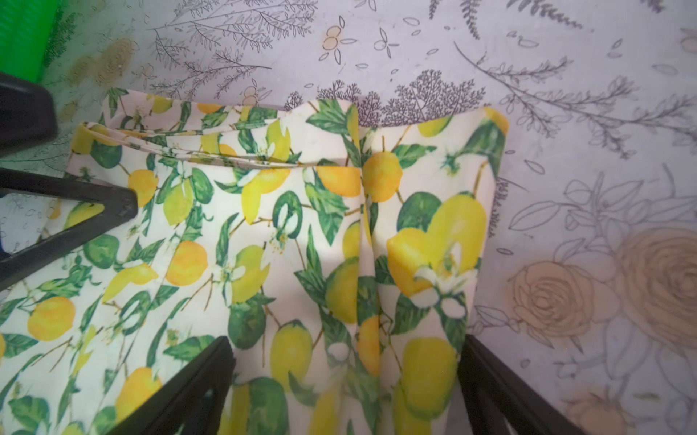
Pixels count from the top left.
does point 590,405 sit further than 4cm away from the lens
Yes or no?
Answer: Yes.
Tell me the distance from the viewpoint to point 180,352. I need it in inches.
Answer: 4.8in from the camera.
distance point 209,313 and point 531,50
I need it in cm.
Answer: About 20.1cm.
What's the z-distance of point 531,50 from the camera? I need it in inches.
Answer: Around 4.7in.
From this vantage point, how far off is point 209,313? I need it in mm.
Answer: I'd say 125mm.
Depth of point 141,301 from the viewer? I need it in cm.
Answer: Estimated at 13.3cm.
